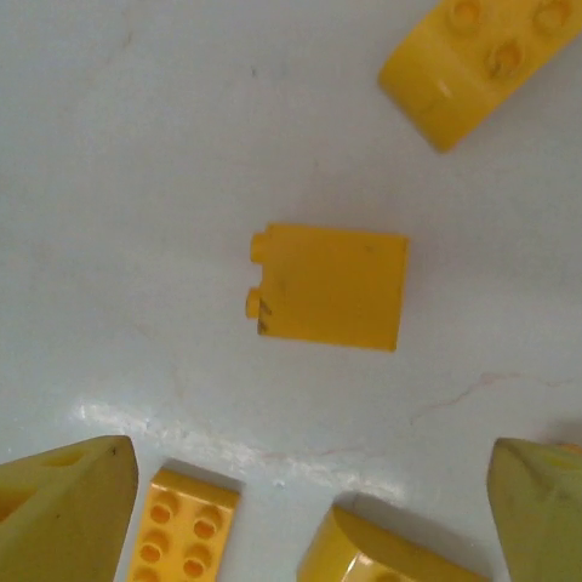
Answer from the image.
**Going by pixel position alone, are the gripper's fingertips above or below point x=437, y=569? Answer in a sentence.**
In the picture, the gripper's fingertips are above point x=437, y=569.

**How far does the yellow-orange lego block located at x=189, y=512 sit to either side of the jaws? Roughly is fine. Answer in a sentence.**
That's 0.04 meters to the left.

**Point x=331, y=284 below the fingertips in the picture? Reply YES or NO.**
NO.

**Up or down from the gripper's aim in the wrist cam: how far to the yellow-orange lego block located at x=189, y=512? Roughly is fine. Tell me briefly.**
A correction of 0.07 meters down.

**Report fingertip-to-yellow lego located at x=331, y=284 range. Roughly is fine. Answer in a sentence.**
That's about 0.05 meters.

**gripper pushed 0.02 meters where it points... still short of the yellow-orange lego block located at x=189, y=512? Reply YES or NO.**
YES

